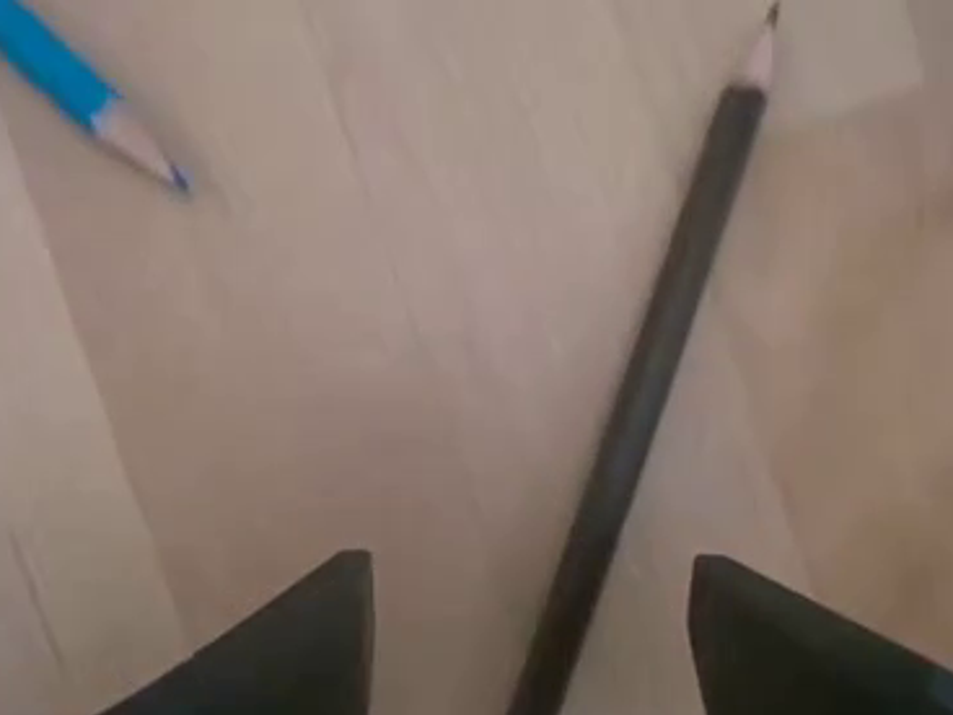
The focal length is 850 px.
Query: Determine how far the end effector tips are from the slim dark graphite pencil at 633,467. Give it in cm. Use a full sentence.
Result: Right now, the slim dark graphite pencil at 633,467 is 3 cm from the gripper tips.
